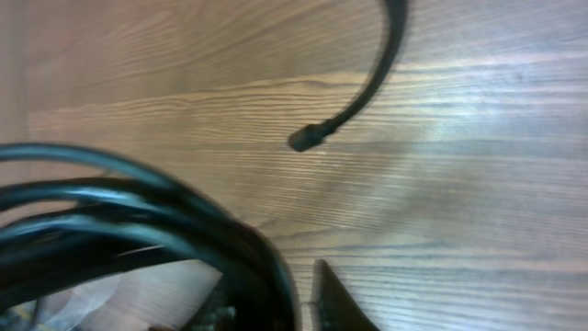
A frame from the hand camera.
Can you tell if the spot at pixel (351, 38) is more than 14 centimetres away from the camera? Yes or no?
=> yes
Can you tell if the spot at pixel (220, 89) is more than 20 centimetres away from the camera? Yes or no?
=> yes
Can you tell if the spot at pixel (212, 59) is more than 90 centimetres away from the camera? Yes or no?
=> no
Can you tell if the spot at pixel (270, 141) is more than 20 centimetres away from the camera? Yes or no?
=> yes
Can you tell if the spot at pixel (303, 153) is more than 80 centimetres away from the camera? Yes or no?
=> no
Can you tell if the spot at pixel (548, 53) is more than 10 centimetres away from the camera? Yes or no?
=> yes
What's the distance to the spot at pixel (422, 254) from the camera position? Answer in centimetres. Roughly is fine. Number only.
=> 28
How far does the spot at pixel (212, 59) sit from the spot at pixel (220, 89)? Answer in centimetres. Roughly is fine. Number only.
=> 4
